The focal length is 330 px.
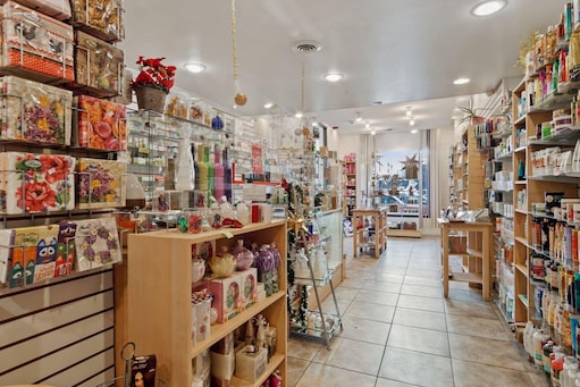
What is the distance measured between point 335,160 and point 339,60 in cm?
151

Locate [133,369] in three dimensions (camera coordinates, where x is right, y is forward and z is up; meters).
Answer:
(-0.58, 1.22, -0.66)

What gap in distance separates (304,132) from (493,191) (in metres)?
2.81

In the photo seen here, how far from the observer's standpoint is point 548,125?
2.33 m

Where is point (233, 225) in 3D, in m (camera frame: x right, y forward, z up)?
(-0.28, 1.62, -0.16)

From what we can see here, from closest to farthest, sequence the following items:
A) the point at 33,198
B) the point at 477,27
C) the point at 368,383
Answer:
the point at 33,198 → the point at 368,383 → the point at 477,27

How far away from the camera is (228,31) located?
2982 millimetres

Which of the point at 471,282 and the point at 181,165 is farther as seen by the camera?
the point at 471,282

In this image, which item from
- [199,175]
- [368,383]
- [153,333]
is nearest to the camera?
[153,333]

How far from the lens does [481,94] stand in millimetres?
5440

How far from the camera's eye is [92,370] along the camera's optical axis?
4.67 feet

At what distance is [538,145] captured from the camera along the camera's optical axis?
2.72 m

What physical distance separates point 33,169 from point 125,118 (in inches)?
16.7

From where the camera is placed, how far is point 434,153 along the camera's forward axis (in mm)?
9846

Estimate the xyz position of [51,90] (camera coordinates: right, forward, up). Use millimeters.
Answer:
(-834, 1143, 361)

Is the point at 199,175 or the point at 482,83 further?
the point at 482,83

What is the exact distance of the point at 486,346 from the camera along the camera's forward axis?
2922 millimetres

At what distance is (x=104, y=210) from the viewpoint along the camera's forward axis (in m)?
1.47

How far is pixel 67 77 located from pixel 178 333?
105 cm

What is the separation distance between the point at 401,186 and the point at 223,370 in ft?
31.4

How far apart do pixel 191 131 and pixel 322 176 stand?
2517 mm

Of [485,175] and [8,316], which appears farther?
[485,175]

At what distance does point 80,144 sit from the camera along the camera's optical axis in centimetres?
125
